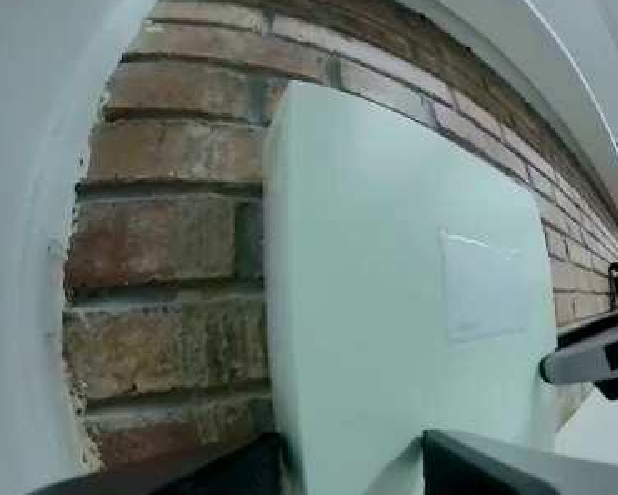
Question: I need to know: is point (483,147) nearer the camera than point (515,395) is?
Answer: No

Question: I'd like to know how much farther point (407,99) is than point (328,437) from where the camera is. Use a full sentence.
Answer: Along the optical axis, point (407,99) lies beyond point (328,437) by 184 millimetres.

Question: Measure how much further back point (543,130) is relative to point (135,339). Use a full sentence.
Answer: The extra depth of point (543,130) over point (135,339) is 339 millimetres.

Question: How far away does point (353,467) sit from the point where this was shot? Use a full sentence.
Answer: The distance between the camera and point (353,467) comes out to 64 millimetres.

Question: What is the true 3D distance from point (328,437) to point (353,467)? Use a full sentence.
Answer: The real-world distance between point (328,437) and point (353,467) is approximately 16 millimetres.

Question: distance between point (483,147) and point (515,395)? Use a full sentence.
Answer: The distance from point (483,147) to point (515,395) is 316 millimetres.

